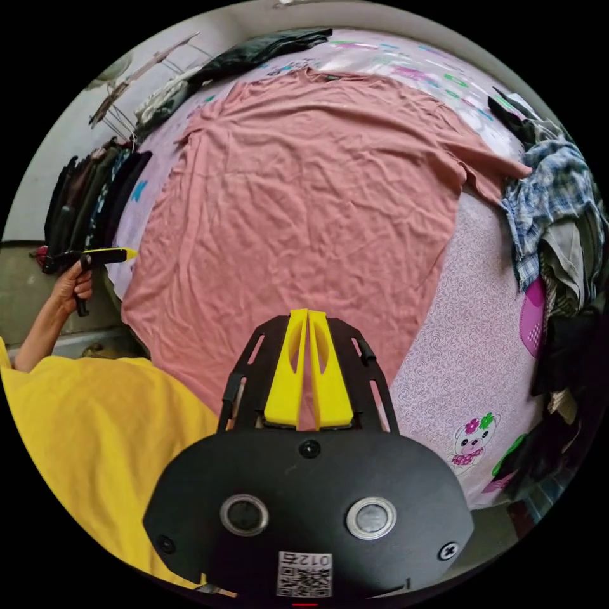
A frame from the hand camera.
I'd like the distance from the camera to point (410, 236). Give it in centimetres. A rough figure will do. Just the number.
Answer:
16
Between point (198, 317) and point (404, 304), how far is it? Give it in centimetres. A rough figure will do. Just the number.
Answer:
25
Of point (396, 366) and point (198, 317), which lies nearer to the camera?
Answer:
point (396, 366)
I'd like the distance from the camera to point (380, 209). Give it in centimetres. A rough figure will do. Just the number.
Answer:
17
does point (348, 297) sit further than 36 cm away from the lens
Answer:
nope
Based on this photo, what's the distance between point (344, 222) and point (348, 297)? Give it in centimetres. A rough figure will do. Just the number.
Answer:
8
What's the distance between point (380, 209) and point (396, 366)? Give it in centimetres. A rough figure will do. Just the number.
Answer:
17
